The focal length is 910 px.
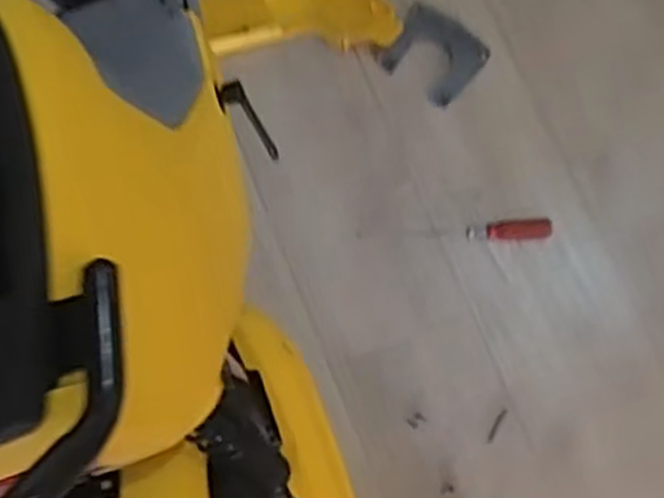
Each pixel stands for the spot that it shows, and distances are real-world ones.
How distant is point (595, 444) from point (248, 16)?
29.01 inches

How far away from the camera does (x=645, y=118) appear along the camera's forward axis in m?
1.211

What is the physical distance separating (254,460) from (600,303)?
55.4 cm

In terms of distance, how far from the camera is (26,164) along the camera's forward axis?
59.4 cm

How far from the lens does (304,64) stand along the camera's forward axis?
1.242 m

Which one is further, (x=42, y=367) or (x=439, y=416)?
(x=439, y=416)

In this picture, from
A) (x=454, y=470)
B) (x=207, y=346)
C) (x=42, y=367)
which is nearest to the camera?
(x=42, y=367)

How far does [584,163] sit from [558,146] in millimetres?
42

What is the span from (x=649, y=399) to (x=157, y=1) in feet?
2.595

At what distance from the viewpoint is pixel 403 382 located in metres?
1.196

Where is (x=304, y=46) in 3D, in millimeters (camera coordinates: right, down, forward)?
(-37, -278, 1243)

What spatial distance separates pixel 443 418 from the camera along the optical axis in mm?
1192

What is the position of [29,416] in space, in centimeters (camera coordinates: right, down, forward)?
(-18.9, 10.5, 57.4)

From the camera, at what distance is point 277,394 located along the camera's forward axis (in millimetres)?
913

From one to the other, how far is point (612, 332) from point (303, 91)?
0.525 meters

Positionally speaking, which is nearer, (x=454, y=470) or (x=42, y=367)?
(x=42, y=367)

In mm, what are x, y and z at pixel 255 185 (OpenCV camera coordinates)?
(-103, -85, 1221)

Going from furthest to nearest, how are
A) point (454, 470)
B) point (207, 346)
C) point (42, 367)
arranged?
point (454, 470) → point (207, 346) → point (42, 367)

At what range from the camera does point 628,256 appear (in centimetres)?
121.2

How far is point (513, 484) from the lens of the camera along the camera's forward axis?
1180mm

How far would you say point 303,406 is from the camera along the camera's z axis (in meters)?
0.921

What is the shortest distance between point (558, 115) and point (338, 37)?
318 millimetres
